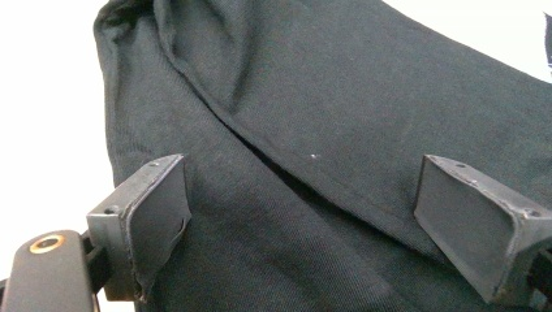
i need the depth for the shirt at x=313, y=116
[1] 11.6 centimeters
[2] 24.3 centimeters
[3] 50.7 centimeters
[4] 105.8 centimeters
[1] 11.6 centimeters
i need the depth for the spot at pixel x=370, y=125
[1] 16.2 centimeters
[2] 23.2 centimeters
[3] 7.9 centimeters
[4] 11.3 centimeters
[4] 11.3 centimeters
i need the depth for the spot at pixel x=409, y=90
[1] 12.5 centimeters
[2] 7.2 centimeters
[1] 12.5 centimeters
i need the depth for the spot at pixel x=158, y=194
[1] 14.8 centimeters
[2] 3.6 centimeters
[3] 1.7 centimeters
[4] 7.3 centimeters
[4] 7.3 centimeters
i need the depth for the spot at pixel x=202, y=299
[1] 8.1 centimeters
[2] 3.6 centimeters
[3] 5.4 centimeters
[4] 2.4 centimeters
[1] 8.1 centimeters
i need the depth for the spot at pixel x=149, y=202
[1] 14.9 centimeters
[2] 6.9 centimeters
[2] 6.9 centimeters
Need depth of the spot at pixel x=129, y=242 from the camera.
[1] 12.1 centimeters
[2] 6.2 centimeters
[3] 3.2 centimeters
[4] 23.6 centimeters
[2] 6.2 centimeters
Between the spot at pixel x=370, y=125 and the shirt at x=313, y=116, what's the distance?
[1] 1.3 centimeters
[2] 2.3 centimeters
[2] 2.3 centimeters
